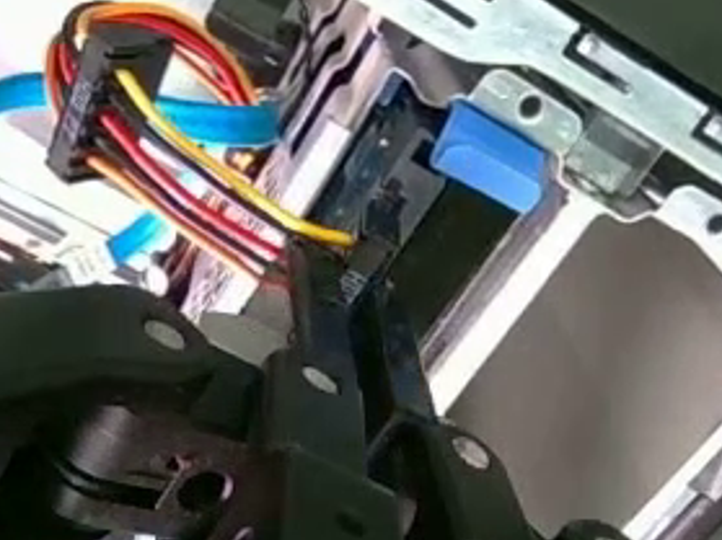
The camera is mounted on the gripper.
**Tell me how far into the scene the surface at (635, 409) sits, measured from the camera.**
Roughly 23.0 cm

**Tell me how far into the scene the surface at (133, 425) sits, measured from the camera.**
Roughly 10.4 cm

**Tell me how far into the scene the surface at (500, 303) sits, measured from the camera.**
Roughly 17.3 cm

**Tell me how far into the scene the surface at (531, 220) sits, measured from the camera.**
Roughly 17.2 cm

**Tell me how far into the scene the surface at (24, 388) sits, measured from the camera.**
Roughly 9.1 cm

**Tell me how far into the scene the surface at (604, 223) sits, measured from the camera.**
Roughly 29.4 cm

